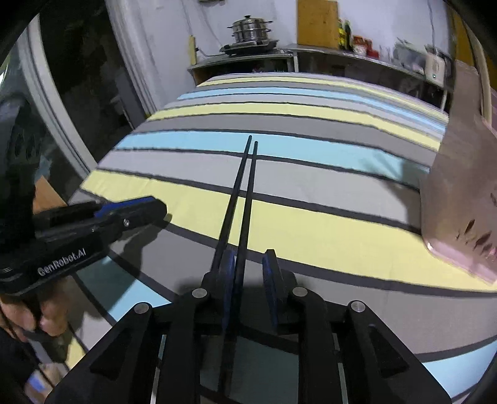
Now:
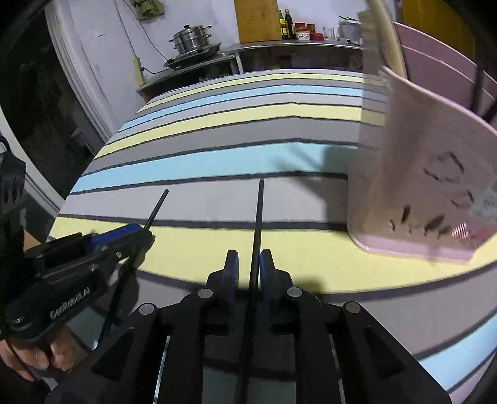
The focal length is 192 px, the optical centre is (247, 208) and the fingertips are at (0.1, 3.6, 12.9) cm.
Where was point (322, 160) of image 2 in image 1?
[400, 171]
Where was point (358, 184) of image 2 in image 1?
[433, 198]
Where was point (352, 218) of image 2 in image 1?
[426, 226]
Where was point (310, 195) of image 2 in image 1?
[396, 199]
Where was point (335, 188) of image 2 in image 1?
[412, 198]
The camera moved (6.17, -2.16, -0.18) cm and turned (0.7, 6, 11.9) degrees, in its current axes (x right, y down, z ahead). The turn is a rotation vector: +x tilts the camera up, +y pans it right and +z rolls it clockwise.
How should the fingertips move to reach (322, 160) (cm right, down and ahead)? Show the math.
Match in image 1: (400, 171)
Lens distortion: too large to triangulate
Depth ~ 16.8 cm
Right of the camera ~ 7.1 cm
Down from the camera ~ -4.6 cm
From the fingertips = (right, down, depth) - fingertips = (7.1, -4.6, 16.8) - (0.1, 3.6, 12.9) = (7.0, -8.2, 3.9) cm
Is that point where the fingertips would close? no
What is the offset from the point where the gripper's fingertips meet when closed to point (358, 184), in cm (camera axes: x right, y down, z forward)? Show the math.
Match in image 1: (433, 198)
Lens distortion: too large to triangulate
Depth ~ 12.1 cm
Right of the camera ~ 8.1 cm
Down from the camera ~ -1.7 cm
From the fingertips = (right, down, depth) - fingertips = (8.1, -1.7, 12.1) - (0.1, 3.6, 12.9) = (8.0, -5.3, -0.8) cm
Is that point where the fingertips would close? no
